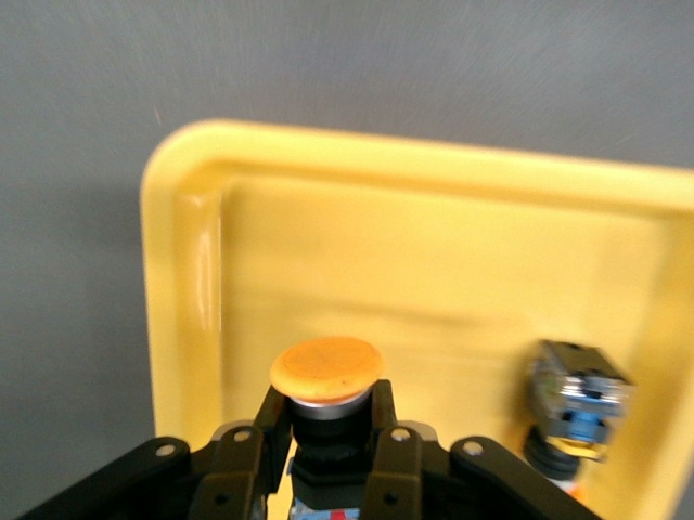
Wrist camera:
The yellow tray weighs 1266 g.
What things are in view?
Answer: Yellow tray, two push buttons, black gripper
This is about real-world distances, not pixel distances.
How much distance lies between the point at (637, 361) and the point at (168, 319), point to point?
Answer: Looks like 237 millimetres.
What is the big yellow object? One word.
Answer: Tray
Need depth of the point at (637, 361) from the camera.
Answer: I'd say 217 millimetres.
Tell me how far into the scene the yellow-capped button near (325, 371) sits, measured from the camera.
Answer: Maybe 140 millimetres.
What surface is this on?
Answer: A plain grey surface
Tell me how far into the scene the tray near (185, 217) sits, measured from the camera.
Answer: I'd say 183 millimetres.
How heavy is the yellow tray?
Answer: The yellow tray weighs 1266 g.
